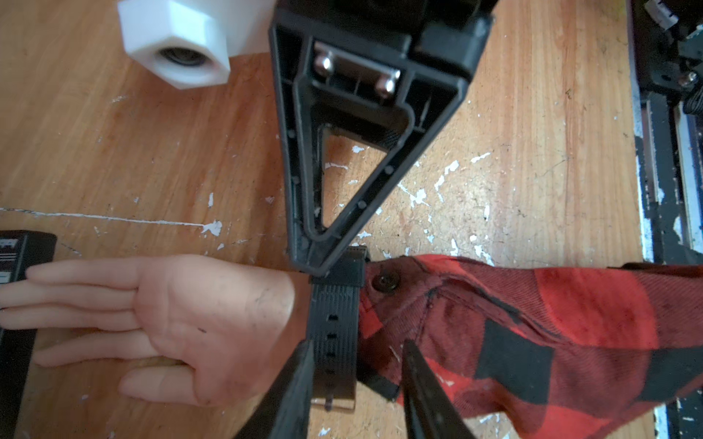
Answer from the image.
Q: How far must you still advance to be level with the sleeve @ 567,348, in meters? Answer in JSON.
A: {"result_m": 0.010}
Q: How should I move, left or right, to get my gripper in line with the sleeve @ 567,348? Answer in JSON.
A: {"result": "right"}
